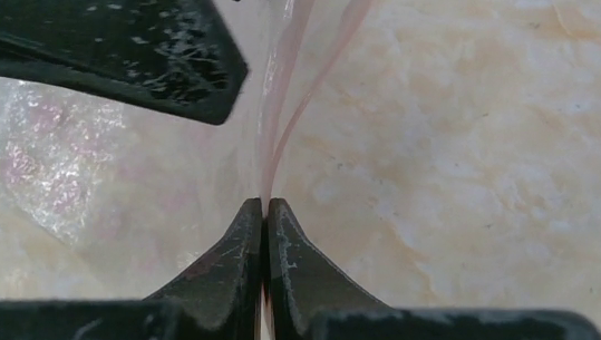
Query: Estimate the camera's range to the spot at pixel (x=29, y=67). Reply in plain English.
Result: About 72 mm.
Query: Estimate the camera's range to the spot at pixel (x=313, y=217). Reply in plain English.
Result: About 304 mm.
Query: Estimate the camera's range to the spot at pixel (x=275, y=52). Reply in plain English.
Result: About 344 mm.
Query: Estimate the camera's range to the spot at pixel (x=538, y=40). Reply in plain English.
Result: About 336 mm.
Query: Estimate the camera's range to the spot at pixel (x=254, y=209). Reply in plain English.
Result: About 131 mm.
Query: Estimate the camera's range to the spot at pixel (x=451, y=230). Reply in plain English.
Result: About 298 mm.
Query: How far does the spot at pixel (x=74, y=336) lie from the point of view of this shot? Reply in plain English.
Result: Approximately 32 mm.
